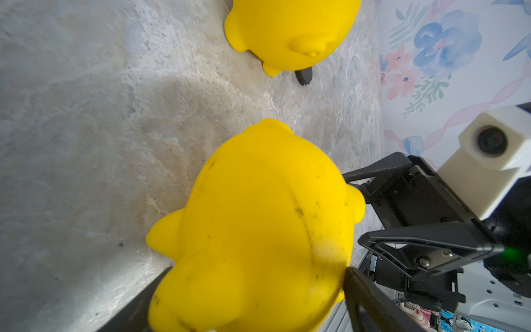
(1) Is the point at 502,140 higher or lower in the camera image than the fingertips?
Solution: Higher
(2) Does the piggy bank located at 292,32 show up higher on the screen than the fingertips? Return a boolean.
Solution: True
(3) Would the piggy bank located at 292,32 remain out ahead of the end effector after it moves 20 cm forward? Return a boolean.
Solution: False
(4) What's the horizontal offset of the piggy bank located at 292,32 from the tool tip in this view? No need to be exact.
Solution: Right: 2 cm
